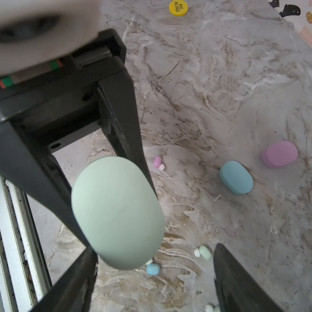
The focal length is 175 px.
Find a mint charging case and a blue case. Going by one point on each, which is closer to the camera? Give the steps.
Mint charging case: pixel (117, 213), depth ≈ 9.0 cm
Blue case: pixel (236, 176), depth ≈ 30.9 cm
Comparison: 9.0 < 30.9
Closer to the camera: mint charging case
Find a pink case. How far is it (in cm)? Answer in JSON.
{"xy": [279, 154], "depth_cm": 32.2}
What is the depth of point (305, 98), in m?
0.385
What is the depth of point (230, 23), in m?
0.448
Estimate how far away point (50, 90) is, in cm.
9.0
